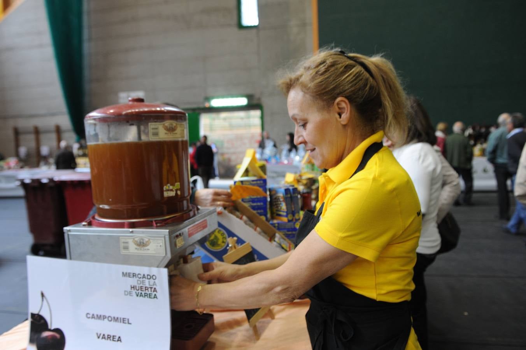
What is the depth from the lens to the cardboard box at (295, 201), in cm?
234.6
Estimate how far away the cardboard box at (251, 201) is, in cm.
223.2
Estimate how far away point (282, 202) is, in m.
2.338
